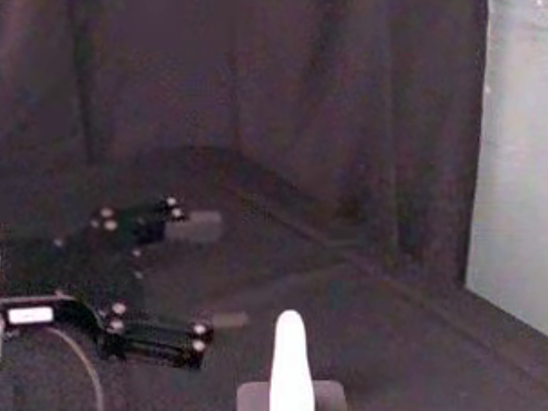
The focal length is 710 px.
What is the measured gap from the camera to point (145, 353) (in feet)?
1.235

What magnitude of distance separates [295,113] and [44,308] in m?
0.592

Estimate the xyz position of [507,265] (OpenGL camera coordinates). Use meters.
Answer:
(0.307, -0.077, -0.967)

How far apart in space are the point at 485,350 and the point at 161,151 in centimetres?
51.4

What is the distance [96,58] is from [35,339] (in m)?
0.394

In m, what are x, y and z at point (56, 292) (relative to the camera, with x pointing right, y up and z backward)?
(-0.114, -0.045, -0.375)

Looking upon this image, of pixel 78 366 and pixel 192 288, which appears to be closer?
pixel 78 366

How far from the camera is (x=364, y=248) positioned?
666 millimetres

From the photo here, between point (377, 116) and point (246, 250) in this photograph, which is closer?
point (246, 250)

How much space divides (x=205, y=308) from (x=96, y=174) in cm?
33.3

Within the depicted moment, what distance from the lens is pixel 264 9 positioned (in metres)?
0.855

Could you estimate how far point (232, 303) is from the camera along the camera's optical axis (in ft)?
1.915

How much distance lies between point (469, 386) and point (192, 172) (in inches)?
17.64

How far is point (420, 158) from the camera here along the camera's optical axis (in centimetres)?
94.1

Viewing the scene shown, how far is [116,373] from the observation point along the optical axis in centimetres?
50.4

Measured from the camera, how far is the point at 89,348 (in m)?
0.526

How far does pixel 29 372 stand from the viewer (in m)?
0.506

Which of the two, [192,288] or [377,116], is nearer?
[192,288]

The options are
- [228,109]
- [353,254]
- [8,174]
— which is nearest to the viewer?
[353,254]

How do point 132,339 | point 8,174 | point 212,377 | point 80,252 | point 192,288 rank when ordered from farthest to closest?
point 8,174, point 192,288, point 212,377, point 80,252, point 132,339

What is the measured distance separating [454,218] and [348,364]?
49.2 centimetres

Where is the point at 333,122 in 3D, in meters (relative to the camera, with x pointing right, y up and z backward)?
(0.078, 0.110, -0.934)

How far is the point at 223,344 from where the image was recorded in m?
0.533
